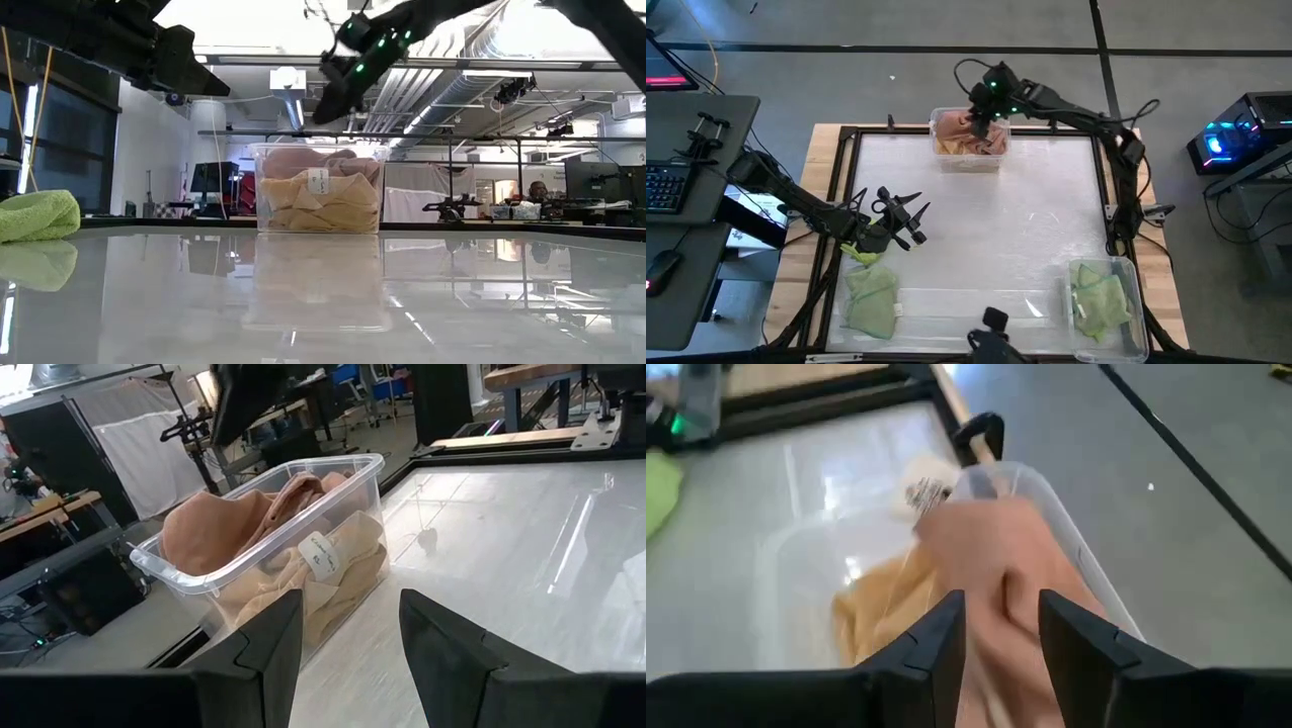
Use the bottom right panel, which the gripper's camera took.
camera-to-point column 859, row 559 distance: 33.4 cm.
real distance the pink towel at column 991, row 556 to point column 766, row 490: 30.8 cm.
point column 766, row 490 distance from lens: 37.1 cm.
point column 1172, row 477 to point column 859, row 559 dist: 147.0 cm.
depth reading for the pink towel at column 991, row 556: 20.1 cm.
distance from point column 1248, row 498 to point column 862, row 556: 168.0 cm.
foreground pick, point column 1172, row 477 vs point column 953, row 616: Point column 953, row 616.
